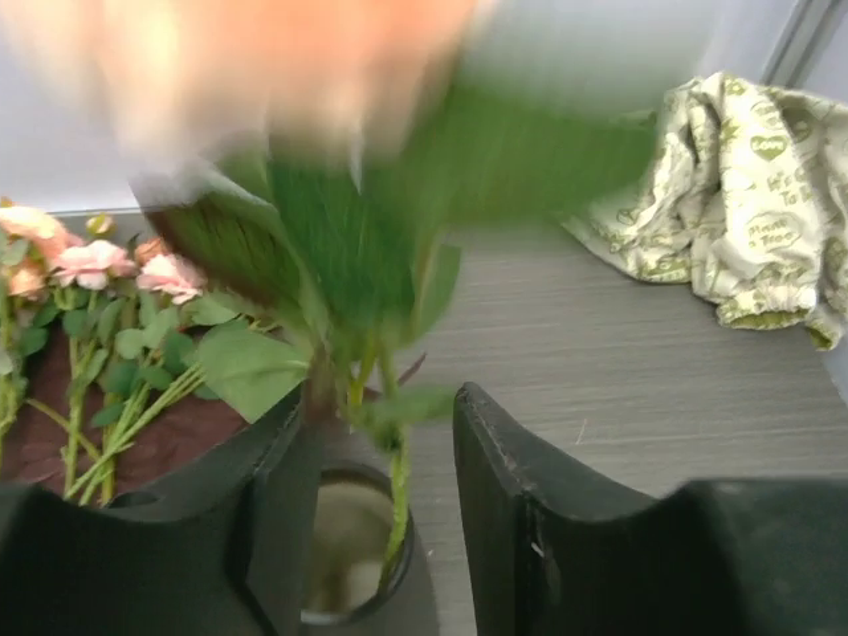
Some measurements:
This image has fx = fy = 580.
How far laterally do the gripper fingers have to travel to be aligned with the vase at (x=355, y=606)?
Left 1.3 centimeters
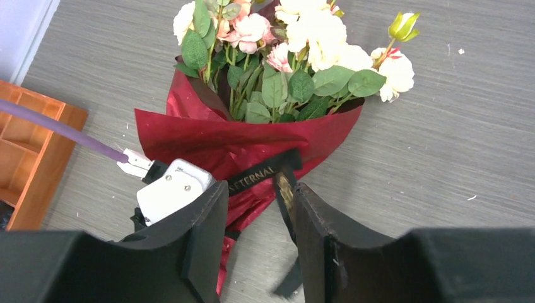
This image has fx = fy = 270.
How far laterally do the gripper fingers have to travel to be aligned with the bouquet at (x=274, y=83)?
Right 1.4 centimeters
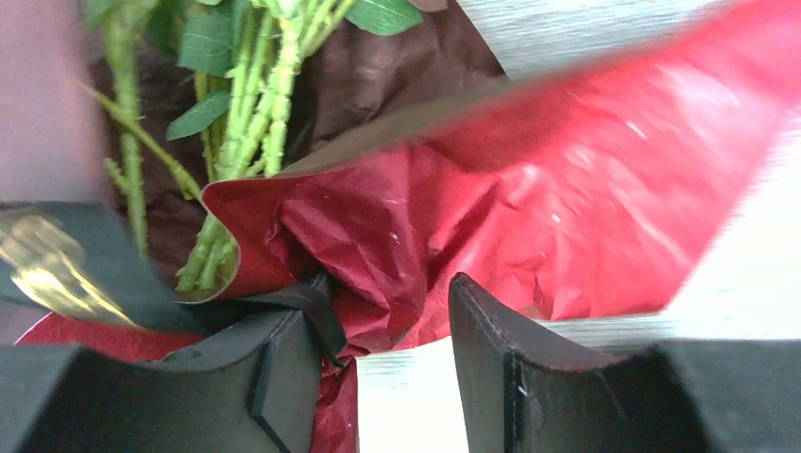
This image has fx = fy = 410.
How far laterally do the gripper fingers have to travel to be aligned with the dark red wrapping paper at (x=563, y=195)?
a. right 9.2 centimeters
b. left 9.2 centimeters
a
